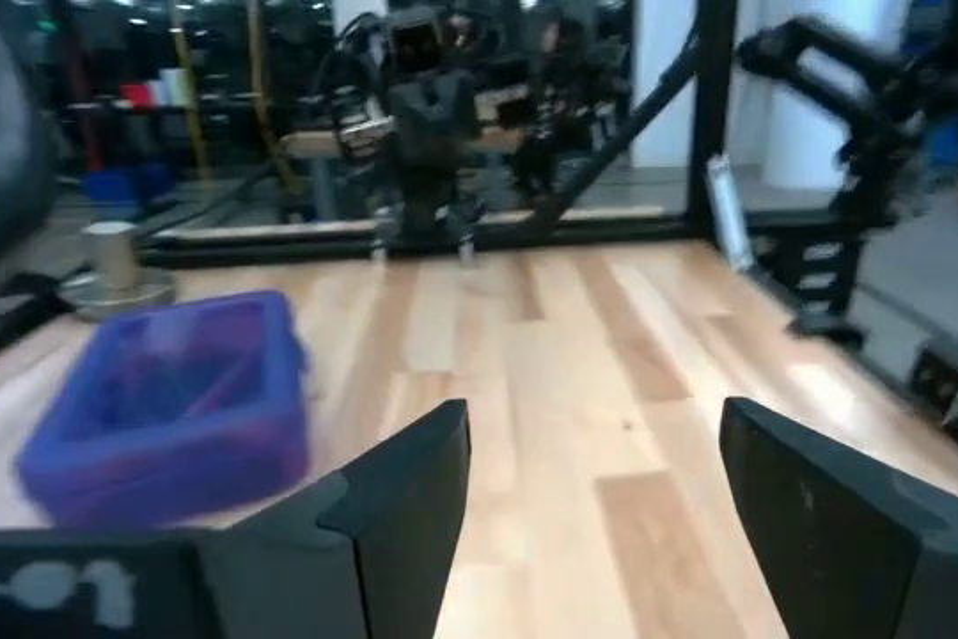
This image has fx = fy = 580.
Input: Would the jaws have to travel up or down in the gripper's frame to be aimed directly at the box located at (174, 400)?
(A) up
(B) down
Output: B
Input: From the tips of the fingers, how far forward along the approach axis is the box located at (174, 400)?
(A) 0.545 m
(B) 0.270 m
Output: B
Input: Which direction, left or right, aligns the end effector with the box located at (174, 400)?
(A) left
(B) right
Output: A
